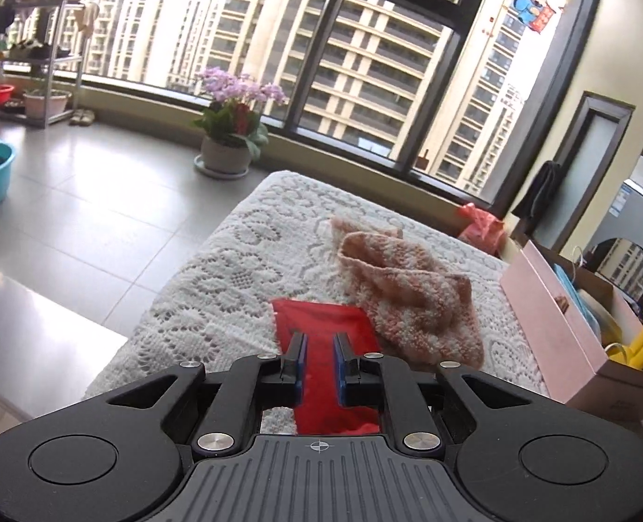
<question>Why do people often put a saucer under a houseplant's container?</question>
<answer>A saucer catches the extra water that drains out, so the surface below stays dry.</answer>
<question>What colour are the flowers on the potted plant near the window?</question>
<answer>Light purple</answer>
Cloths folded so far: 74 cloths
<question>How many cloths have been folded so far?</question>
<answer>So far, 74 cloths have been folded.</answer>
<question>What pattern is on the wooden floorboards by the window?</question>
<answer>The floor by the window isn't wooden boards; it is covered in light grey tiles.</answer>
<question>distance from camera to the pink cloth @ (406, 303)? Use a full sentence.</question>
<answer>As far as I can tell, the pink cloth @ (406, 303) is 24 cm from the camera.</answer>
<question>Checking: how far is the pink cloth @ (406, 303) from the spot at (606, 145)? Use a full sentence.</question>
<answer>The distance of the pink cloth @ (406, 303) from the spot at (606, 145) is about 166 cm.</answer>
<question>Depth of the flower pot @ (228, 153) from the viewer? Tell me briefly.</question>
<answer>The flower pot @ (228, 153) is at a depth of 152 cm.</answer>
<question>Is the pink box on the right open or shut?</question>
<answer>The pink box is open, with things visible inside it.</answer>
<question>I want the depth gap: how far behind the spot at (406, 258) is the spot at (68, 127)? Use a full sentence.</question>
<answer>Taking the spot at (406, 258) as the reference, the spot at (68, 127) is farther away by 125 cm.</answer>
